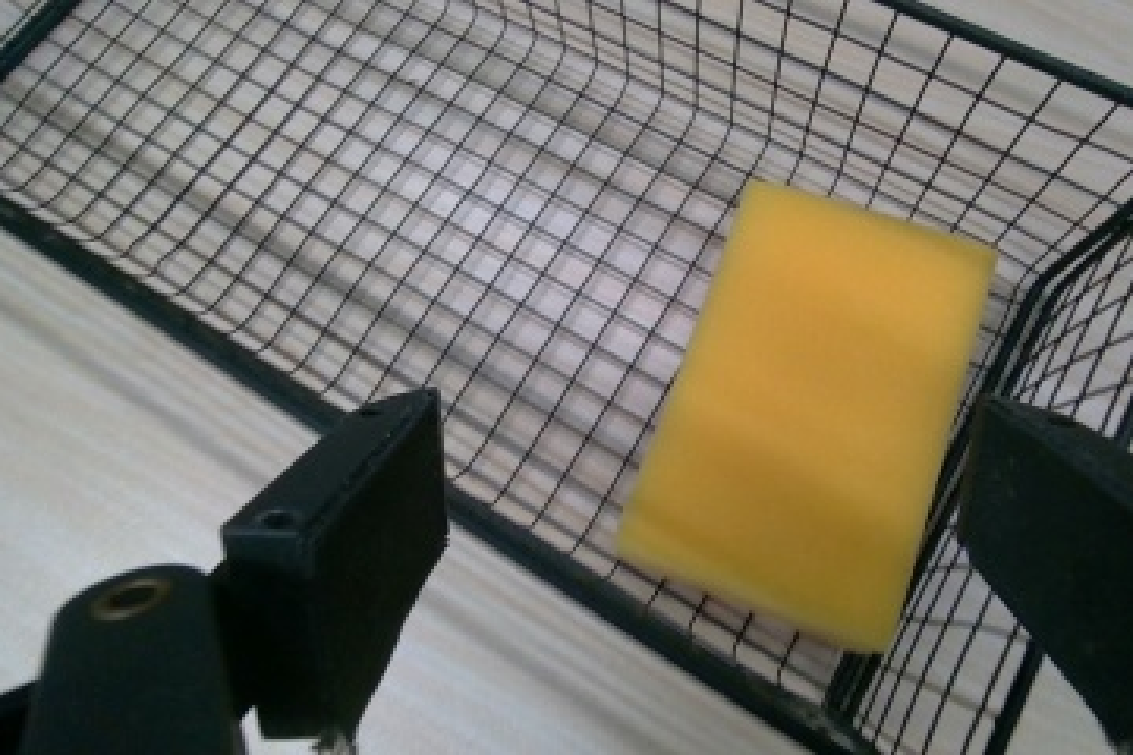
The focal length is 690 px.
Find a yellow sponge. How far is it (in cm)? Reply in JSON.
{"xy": [775, 508], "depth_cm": 15.7}
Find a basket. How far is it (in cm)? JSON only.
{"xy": [398, 196], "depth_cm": 23.0}
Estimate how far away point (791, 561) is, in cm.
15.3
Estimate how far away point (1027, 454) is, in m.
0.082
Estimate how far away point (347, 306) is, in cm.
22.0
